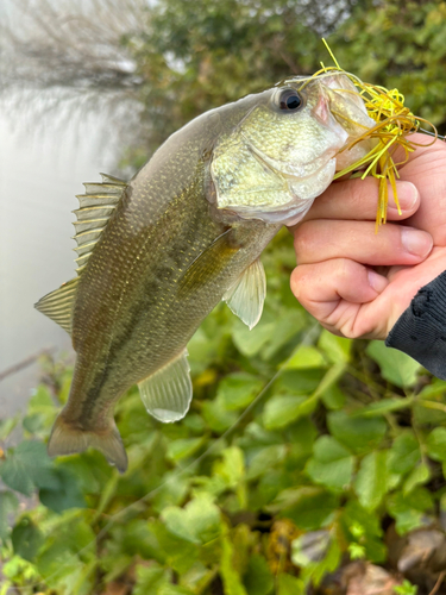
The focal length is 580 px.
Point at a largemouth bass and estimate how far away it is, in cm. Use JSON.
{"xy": [189, 245], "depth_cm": 27.0}
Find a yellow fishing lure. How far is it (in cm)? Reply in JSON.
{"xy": [383, 132], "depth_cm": 24.2}
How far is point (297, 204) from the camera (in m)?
0.257
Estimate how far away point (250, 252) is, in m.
0.274
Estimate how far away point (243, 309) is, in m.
0.282
